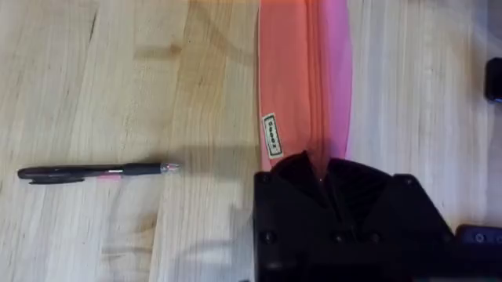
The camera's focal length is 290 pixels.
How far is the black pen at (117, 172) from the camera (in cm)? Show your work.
True span ≈ 13.9 cm
Opposite edges: (19, 176), (176, 170)
Span in pixels = √((176 − 19)² + (176 − 170)²) = 157 px
Distance = focal length × true span ÷ span in pixels = 290 × 13.9 ÷ 157 = 25.7 cm
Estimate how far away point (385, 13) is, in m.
0.307
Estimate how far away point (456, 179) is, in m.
0.285
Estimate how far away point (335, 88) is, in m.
0.200
